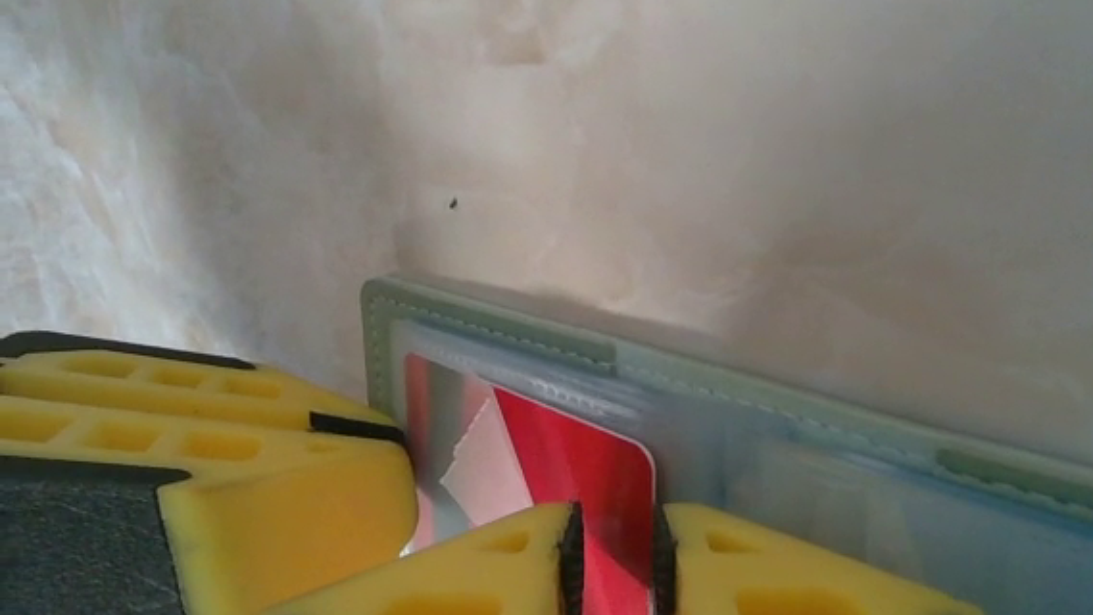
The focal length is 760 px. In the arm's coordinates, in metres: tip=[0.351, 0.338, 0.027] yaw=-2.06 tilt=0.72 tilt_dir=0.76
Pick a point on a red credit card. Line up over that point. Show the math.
Red credit card: pixel (523, 452)
Spot straight below the gripper: (663, 507)
Offset right in the image ≈ -0.028 m
Offset up in the image ≈ -0.003 m
Image right, in the arm's axes = (cos(yaw), sin(yaw)) = (cos(-2.06), sin(-2.06)) = (-0.470, -0.883)
Image up, in the arm's axes = (-sin(yaw), cos(yaw)) = (0.883, -0.470)
Move = offset right × image right + offset up × image up = -0.028 × (-0.470, -0.883) + (-0.003) × (0.883, -0.470) = (0.011, 0.026) m
New position = tip + move = (0.351, 0.338) + (0.011, 0.026) = (0.362, 0.364) m
Length of the move = √(0.011² + 0.026²) = 0.028 m
Lined up already (within 0.02 m)? 0.028 ≥ 0.02, so no
